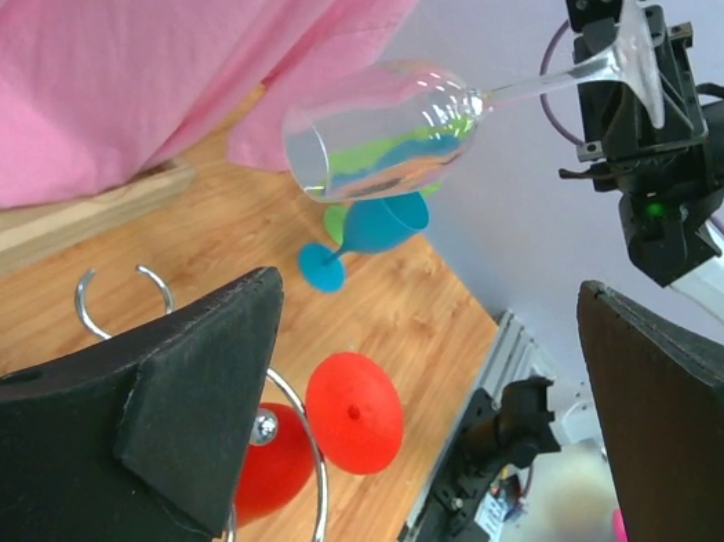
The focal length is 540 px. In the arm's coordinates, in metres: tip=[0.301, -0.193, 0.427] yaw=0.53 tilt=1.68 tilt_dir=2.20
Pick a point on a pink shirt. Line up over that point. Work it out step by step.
Pink shirt: pixel (141, 3)
Spot straight below the gripper: below the picture
Offset right in the picture ≈ -0.155 m
Offset up in the picture ≈ 0.354 m
Picture right, in the arm's axes = (cos(yaw), sin(yaw)) = (cos(0.53), sin(0.53)) = (0.863, 0.506)
Picture up, in the arm's axes = (-sin(yaw), cos(yaw)) = (-0.506, 0.863)
Move = offset right × picture right + offset up × picture up = -0.155 × (0.863, 0.506) + 0.354 × (-0.506, 0.863) = (-0.313, 0.227) m
Target = tip + move = (0.301, -0.193) + (-0.313, 0.227) = (-0.012, 0.034) m
Length of the move = √((-0.313)² + 0.227²) = 0.387 m
Lined up already (within 0.02 m)? 0.387 ≥ 0.02, so no
